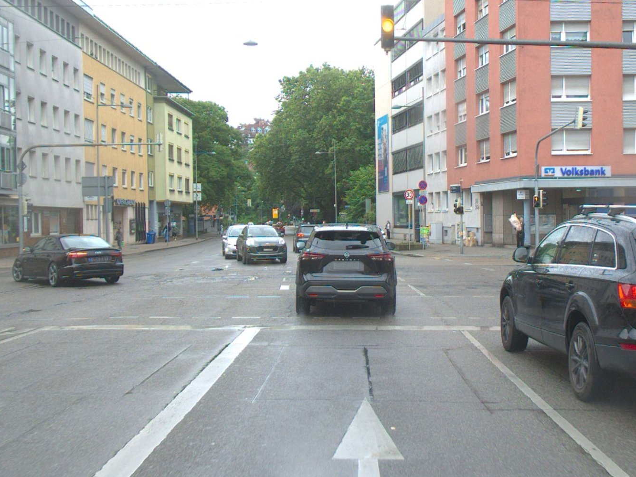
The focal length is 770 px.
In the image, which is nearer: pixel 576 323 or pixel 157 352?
pixel 576 323

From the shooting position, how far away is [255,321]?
1311 cm

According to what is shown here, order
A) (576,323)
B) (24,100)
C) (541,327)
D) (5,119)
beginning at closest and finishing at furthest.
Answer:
(576,323), (541,327), (5,119), (24,100)

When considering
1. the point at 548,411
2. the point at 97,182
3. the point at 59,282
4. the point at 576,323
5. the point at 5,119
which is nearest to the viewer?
the point at 548,411

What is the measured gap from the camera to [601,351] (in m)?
6.71

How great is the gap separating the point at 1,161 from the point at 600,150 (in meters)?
31.2

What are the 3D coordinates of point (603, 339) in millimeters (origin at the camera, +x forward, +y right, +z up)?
(6749, 2550, -857)

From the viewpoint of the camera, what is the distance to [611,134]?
134 feet

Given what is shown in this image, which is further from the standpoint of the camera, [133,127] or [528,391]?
[133,127]

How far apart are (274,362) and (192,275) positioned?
1713 centimetres

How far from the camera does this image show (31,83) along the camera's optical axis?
1795 inches

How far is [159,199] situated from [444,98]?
3210 centimetres

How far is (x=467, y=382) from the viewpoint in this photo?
7903 mm

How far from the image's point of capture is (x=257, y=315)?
14110 millimetres

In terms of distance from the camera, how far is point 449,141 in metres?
52.2

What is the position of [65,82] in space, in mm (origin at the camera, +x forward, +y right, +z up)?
(51571, -16546, 9736)

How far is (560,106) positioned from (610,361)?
3676cm

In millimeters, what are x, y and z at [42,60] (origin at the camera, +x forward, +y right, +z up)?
(47887, -16705, 10279)

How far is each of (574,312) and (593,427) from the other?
1518mm

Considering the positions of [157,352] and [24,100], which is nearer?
[157,352]

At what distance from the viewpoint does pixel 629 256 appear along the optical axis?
21.2ft

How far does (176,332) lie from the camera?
11.8m

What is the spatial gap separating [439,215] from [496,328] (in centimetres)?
4412
